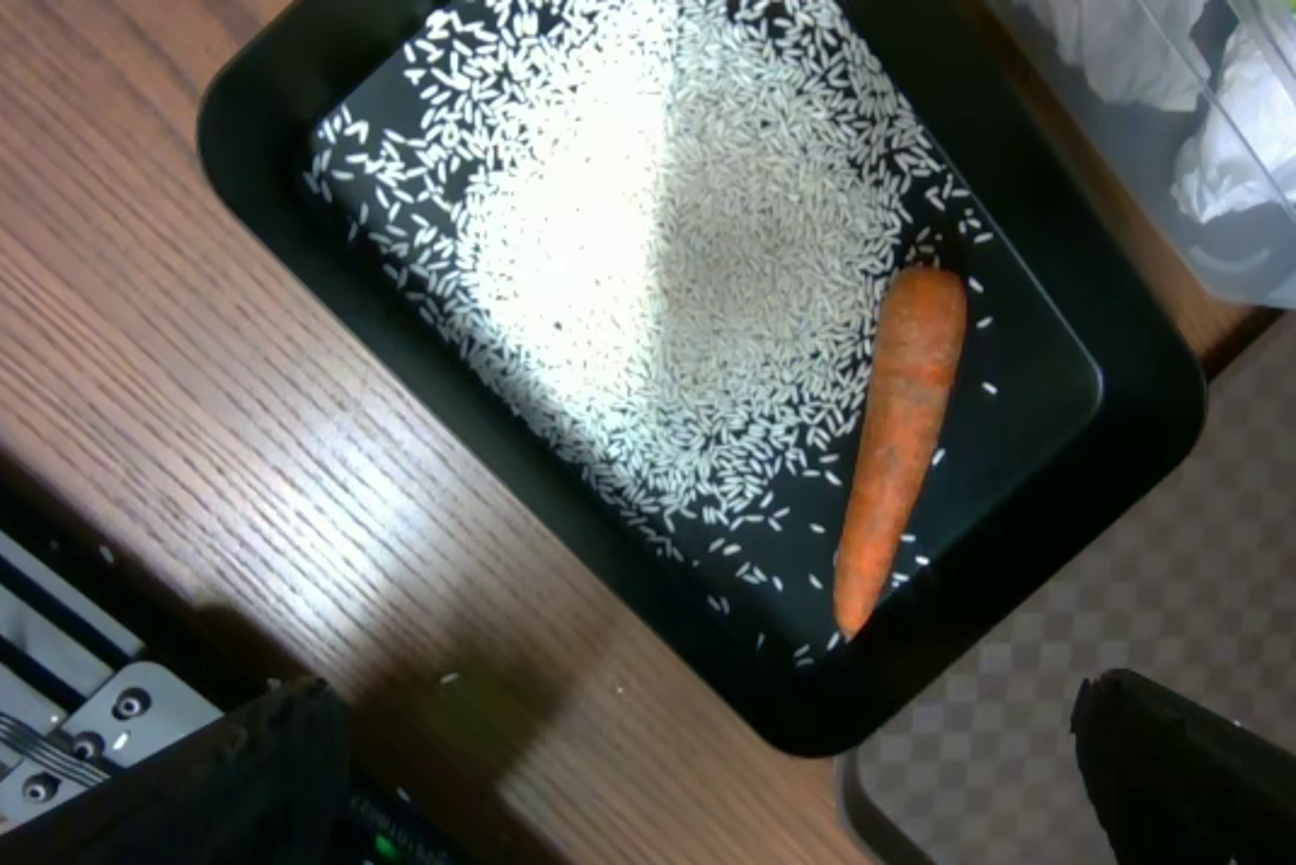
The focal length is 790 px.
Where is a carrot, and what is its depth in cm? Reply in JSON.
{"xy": [897, 449], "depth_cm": 26.0}
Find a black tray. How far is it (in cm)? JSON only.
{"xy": [1064, 461], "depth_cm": 29.1}
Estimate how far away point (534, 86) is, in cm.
24.4
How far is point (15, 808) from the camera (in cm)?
22.1
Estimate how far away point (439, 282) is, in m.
0.252
